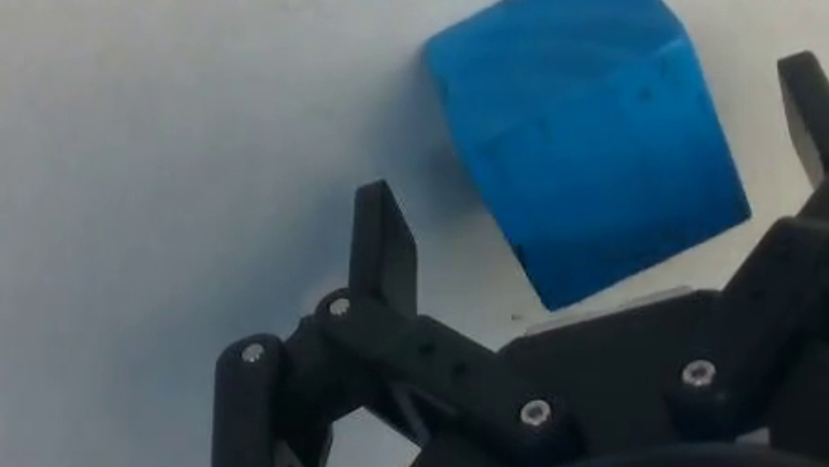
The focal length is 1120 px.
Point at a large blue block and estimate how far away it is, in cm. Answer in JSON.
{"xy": [589, 122], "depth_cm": 22.6}
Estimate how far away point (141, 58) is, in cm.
24.6
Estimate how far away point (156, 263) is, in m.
0.280
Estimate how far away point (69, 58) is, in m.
0.243
